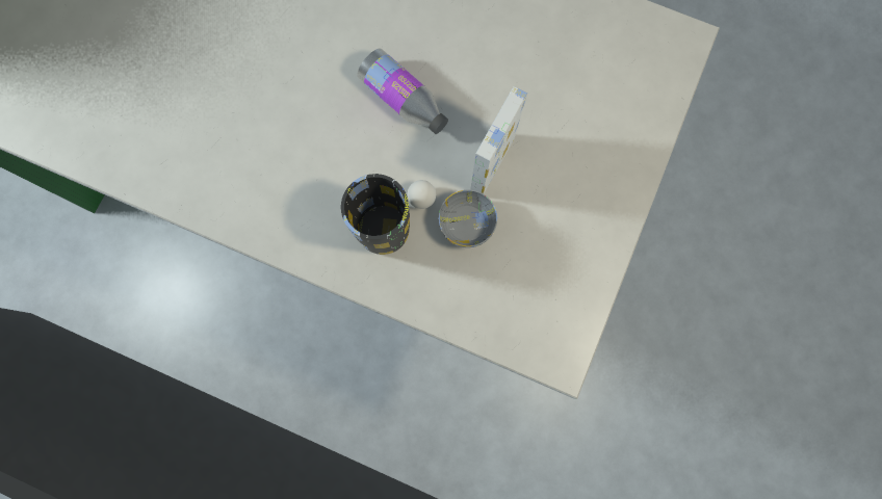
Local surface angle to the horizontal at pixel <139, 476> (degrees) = 90 degrees
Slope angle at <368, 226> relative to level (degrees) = 0 degrees
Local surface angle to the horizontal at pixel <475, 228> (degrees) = 0 degrees
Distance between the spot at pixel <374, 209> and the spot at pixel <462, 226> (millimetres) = 134 mm
